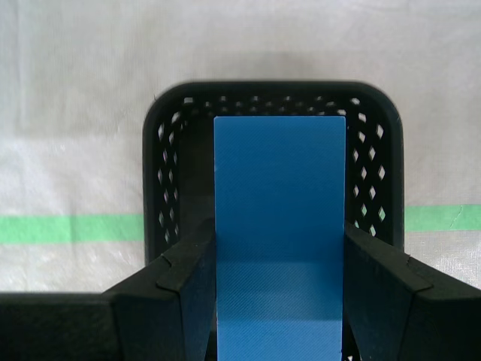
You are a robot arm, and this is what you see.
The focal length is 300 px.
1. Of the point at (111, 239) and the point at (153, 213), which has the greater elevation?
The point at (153, 213) is higher.
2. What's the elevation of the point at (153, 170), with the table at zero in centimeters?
It's 5.4 cm up.
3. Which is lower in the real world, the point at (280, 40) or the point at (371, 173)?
The point at (280, 40) is lower.
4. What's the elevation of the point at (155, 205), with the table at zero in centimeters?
Its height is 5.4 cm.
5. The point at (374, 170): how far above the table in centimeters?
Its height is 3.8 cm.
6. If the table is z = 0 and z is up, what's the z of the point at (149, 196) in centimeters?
It's 5.5 cm up.
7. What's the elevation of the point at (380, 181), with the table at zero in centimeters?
It's 4.4 cm up.
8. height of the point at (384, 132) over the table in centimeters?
It's 5.0 cm up.
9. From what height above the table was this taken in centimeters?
It's 21.1 cm up.
